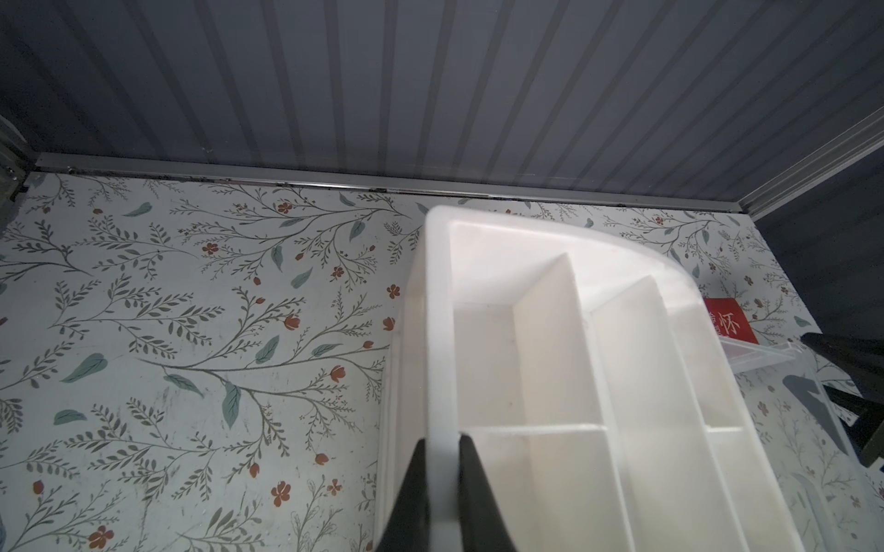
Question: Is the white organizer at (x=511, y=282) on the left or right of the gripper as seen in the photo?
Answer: Right, judging by the image.

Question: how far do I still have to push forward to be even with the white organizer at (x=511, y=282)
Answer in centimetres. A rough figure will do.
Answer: 9 centimetres or so.

